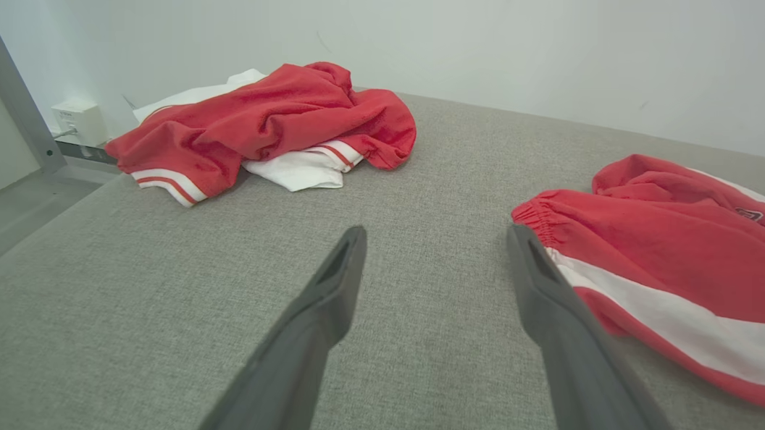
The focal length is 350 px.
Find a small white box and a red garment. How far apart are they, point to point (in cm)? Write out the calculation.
Small white box: at (75, 114), depth: about 74.5 cm
Red garment: at (298, 110), depth: about 26.8 cm
Difference across the image: about 71.7 cm
Depth difference = 74.5 - 26.8 = 47.7 cm
Total distance = sqrt(difference across the image^2 + depth difference^2) = sqrt(71.7^2 + 47.7^2) = 86.1 cm
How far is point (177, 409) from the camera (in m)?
0.167
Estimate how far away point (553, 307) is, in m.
0.078
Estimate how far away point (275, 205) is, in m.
0.263
